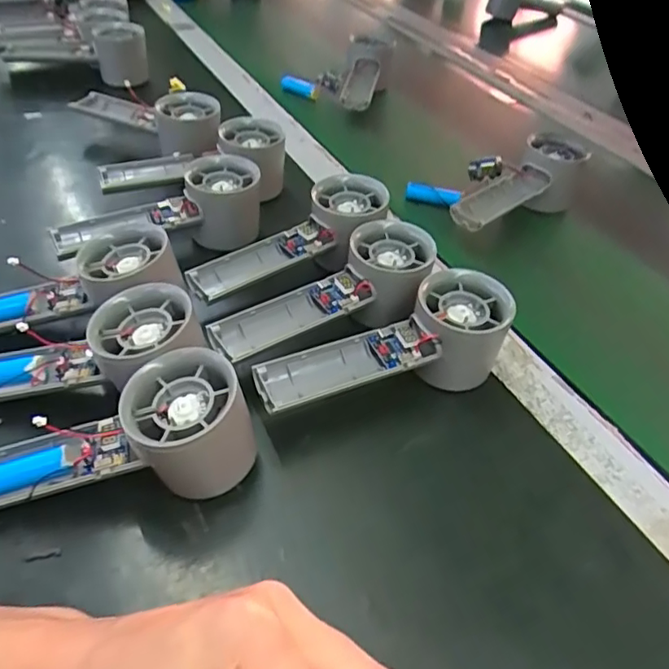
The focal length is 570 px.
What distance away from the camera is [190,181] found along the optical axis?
16.75 inches

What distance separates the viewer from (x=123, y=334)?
0.310 m

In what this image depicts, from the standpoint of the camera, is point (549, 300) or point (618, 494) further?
point (549, 300)

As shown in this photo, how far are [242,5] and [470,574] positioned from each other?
1.012 metres

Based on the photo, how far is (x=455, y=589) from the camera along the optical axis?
27.9 centimetres

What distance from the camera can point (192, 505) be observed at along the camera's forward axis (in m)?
0.293

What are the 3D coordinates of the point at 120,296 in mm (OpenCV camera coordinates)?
(-122, -22, 319)

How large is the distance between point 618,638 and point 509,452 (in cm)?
10.3

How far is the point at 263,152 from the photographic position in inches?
18.30

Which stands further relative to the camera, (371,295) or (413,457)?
(371,295)

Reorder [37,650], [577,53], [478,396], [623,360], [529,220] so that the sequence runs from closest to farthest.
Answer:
[37,650], [478,396], [529,220], [623,360], [577,53]

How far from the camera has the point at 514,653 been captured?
0.860ft

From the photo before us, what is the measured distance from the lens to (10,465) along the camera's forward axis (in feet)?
0.914

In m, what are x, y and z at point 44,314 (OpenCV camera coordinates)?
(-0.180, -0.012, 0.345)

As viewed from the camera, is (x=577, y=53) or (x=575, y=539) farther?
(x=577, y=53)

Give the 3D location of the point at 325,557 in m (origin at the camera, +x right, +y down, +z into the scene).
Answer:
(-0.004, 0.111, 0.286)

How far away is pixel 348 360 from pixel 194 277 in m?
0.121

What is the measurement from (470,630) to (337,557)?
6.9 cm

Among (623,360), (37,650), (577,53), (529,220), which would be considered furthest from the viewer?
(577,53)

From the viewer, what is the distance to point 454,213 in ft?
1.530

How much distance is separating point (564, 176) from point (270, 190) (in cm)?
26.5

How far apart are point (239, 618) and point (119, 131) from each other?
0.495 metres

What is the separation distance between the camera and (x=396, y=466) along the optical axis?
0.325m
